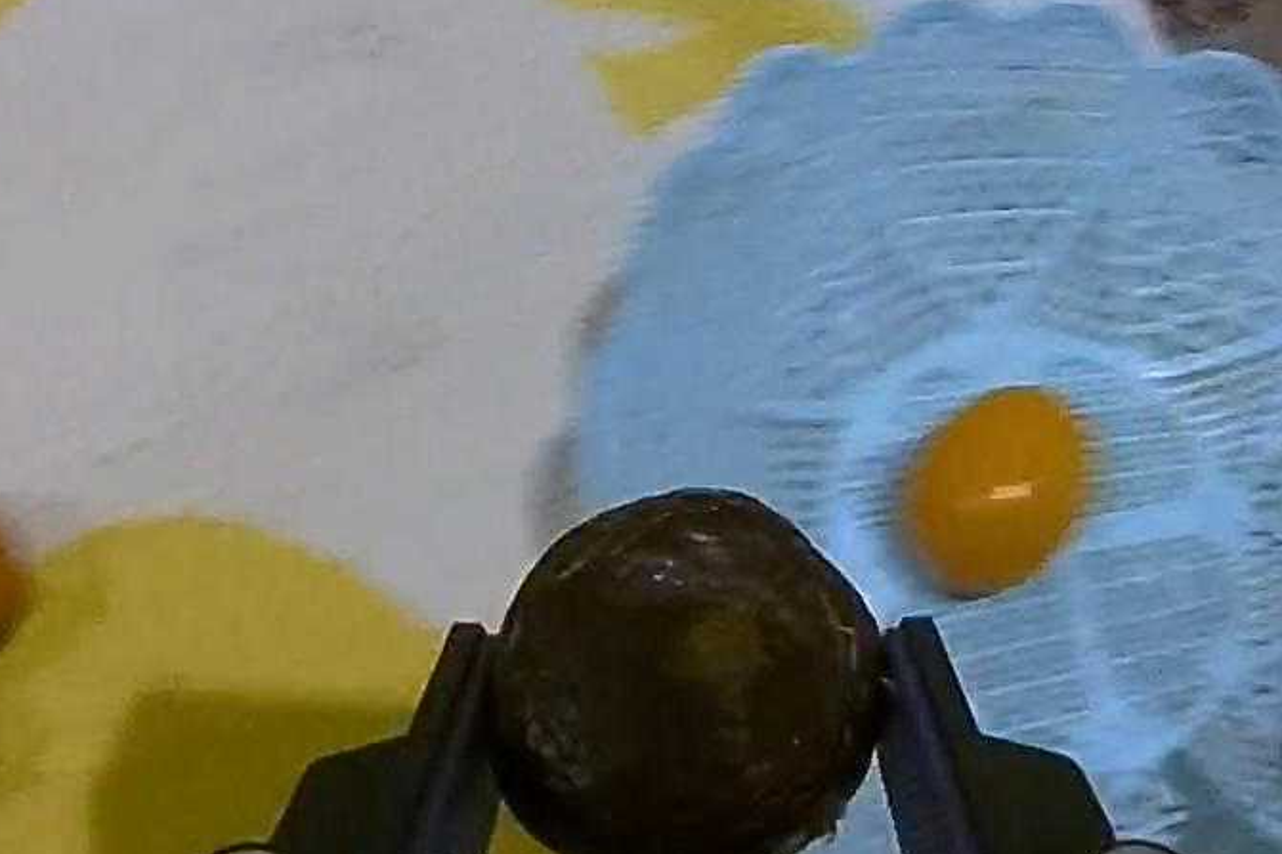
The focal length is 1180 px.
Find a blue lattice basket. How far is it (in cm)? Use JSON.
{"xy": [1279, 279], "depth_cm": 26.4}
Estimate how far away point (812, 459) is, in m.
0.24
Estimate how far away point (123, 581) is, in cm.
21.7
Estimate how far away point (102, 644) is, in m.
0.21
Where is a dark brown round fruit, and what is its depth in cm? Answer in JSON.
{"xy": [686, 690], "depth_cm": 10.4}
